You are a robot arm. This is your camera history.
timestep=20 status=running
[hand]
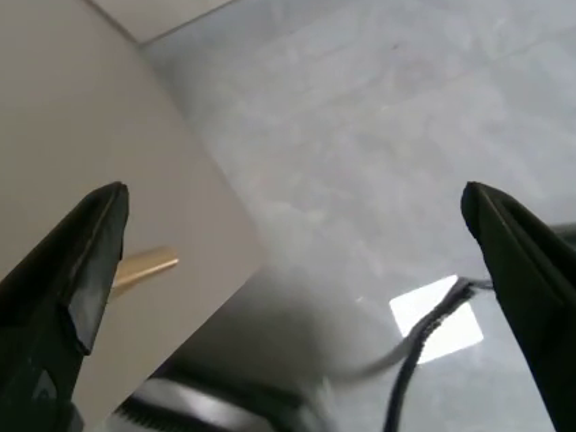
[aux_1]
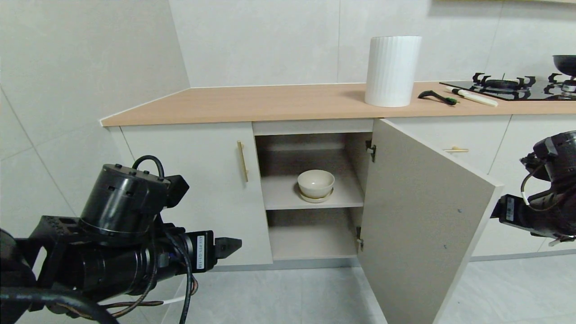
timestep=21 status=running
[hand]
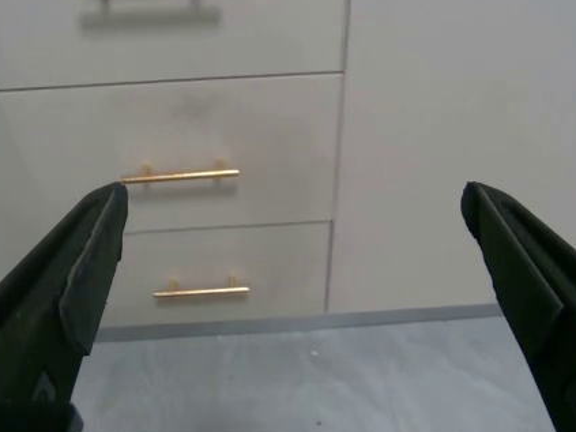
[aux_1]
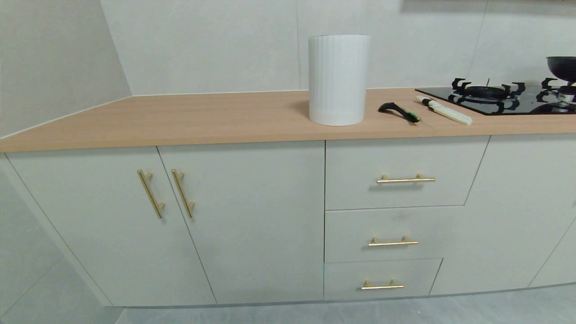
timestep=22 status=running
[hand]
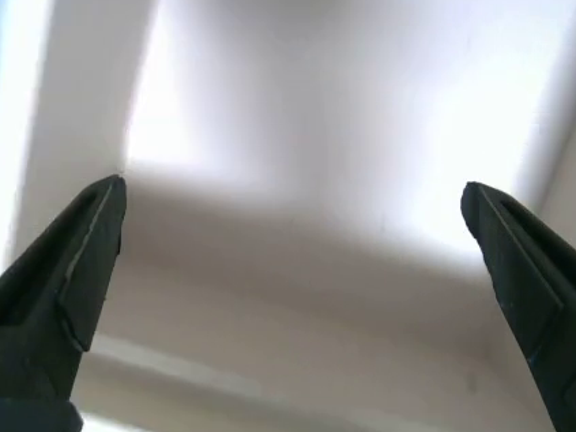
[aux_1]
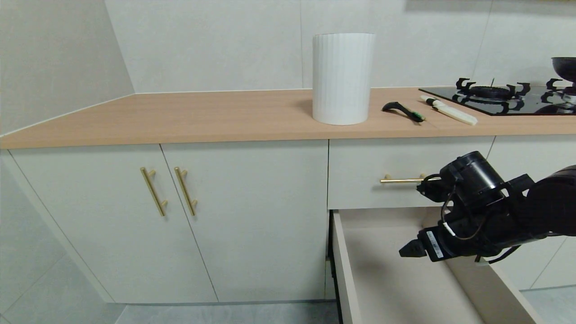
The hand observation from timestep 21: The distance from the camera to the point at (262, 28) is 0.504 m.
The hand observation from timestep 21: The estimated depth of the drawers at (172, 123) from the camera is 0.566 m.
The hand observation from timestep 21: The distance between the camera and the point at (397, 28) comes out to 0.527 m.
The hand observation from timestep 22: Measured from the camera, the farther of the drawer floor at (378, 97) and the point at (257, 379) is the drawer floor at (378, 97).
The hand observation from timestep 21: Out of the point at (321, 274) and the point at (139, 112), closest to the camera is the point at (139, 112).
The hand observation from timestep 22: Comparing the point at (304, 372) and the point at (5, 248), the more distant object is the point at (304, 372).
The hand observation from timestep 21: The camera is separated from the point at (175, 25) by 0.488 m.
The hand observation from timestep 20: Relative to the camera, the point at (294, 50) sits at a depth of 0.764 m.
